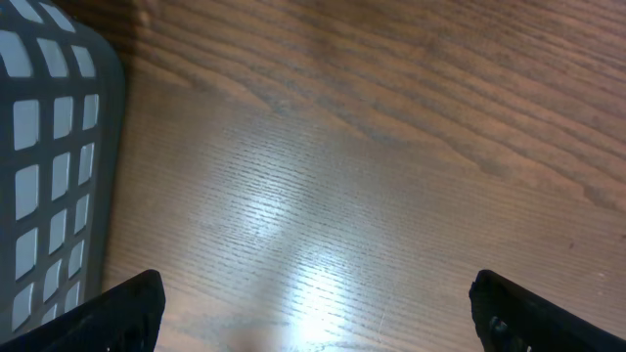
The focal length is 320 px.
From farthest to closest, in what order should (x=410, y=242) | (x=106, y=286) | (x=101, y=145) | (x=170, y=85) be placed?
(x=106, y=286), (x=410, y=242), (x=170, y=85), (x=101, y=145)

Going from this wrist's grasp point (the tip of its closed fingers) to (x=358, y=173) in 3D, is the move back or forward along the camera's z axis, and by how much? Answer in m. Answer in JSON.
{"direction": "forward", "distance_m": 0.151}

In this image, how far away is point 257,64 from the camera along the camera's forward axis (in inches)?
8.93

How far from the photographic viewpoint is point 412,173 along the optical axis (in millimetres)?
243

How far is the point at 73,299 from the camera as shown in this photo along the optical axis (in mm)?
234

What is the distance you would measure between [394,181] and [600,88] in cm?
15.3

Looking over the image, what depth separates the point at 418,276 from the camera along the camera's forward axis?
0.269 metres

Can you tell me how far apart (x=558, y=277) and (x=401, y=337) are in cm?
14.2

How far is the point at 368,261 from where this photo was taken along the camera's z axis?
26.8 centimetres

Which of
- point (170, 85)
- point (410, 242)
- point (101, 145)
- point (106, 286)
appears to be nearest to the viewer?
point (101, 145)

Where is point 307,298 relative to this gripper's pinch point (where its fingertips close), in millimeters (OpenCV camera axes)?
(-6, 75, 188)

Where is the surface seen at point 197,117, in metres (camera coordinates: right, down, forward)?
(-0.090, -0.045, 0.241)

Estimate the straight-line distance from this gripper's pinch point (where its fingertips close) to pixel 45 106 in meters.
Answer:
0.157

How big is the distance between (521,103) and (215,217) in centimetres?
24.9

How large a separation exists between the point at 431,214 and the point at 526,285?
0.347ft

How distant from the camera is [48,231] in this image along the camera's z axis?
0.588ft

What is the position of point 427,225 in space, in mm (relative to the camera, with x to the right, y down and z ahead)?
(90, 39, 255)

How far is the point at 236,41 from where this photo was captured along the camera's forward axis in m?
0.223

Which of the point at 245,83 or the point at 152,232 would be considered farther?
the point at 152,232

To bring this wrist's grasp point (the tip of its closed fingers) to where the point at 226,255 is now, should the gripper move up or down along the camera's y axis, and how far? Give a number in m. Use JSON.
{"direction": "down", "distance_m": 0.035}

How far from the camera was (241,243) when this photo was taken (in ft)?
0.889

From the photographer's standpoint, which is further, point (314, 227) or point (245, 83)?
point (314, 227)

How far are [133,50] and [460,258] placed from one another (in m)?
0.300

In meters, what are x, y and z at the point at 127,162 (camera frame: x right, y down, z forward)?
(-0.152, -0.012, 0.255)

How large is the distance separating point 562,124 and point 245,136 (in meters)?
0.231

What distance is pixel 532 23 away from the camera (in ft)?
0.683
